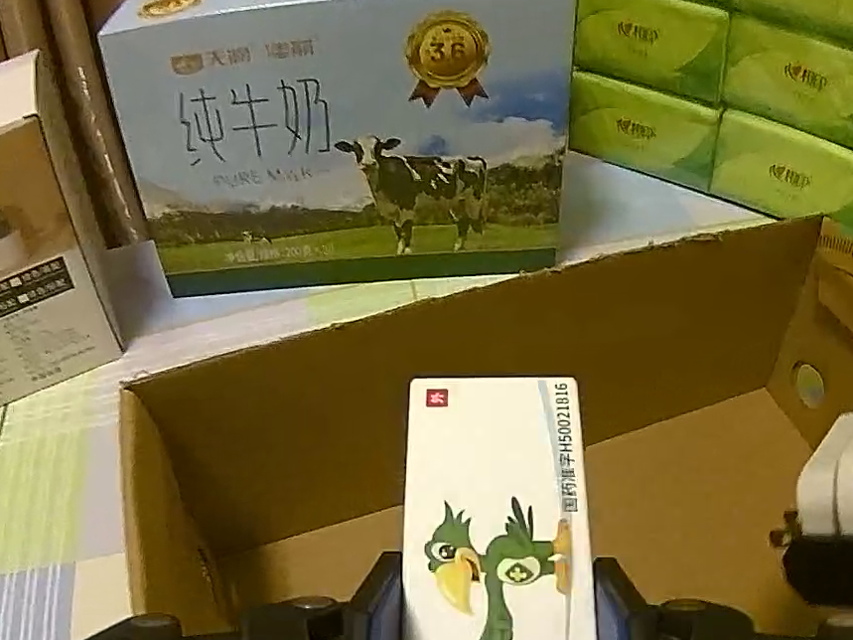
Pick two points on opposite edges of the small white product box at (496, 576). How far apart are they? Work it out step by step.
Physical size ~ 3.7 cm
Edge pixels: (403, 578), (592, 575)
Apparent size = sqrt((592 - 403)**2 + (578 - 575)**2) = 189 px
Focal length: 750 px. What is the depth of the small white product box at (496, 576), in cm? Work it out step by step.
Distance from the camera = focal length * physical size / apparent size = 750 * 3.7 / 189 = 14.7 cm
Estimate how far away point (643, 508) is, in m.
0.378
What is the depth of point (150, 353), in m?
0.448
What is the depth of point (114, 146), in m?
1.161
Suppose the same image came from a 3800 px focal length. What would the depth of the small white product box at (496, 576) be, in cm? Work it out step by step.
Distance from the camera = focal length * physical size / apparent size = 3800 * 3.7 / 189 = 74.4 cm
